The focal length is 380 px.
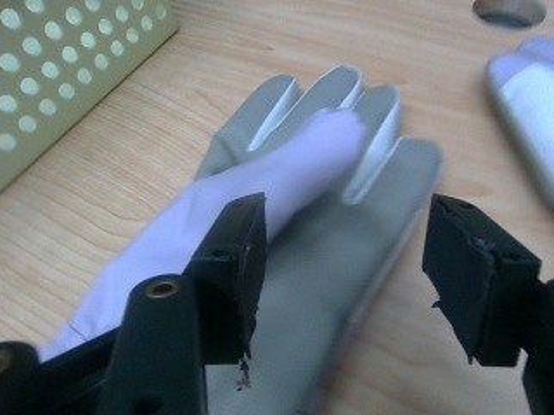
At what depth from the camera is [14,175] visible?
9.13 inches

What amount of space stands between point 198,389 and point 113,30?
0.260m

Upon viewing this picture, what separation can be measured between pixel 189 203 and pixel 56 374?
105 mm

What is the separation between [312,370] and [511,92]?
17.1 centimetres

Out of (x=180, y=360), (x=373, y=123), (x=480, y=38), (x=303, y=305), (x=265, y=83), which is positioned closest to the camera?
(x=180, y=360)

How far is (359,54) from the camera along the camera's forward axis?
0.836 feet

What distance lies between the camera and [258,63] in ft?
0.867

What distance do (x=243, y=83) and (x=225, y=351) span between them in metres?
0.210

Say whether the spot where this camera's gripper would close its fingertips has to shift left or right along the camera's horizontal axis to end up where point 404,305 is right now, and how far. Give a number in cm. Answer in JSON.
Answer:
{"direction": "right", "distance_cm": 3.8}

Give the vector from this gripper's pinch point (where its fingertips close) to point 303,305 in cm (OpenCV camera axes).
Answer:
(-0.8, 3.0, 3.0)

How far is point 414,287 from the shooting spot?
165 millimetres

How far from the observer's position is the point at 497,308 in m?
0.069

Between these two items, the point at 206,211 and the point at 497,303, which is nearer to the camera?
the point at 497,303

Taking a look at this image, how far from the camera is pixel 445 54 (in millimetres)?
243

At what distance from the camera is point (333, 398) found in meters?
0.147

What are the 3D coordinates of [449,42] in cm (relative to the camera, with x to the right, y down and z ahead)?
(11.9, -11.4, 24.9)

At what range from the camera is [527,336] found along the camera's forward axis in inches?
2.65

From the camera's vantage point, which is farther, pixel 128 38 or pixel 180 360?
pixel 128 38

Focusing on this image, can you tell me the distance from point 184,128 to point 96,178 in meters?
0.059

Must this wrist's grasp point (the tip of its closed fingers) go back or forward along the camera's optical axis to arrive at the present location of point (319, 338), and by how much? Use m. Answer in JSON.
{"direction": "forward", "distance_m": 0.023}

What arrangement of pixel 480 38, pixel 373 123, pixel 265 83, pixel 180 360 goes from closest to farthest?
pixel 180 360 → pixel 373 123 → pixel 265 83 → pixel 480 38

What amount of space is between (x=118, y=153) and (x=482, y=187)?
209 millimetres

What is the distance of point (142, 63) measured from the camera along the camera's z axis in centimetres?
27.9

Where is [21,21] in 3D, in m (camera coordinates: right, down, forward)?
(-0.129, -0.095, 0.202)

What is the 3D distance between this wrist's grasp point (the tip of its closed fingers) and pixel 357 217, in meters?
0.053

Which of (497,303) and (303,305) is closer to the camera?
(497,303)

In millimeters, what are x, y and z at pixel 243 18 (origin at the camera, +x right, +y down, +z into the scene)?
(-26, -148, 297)
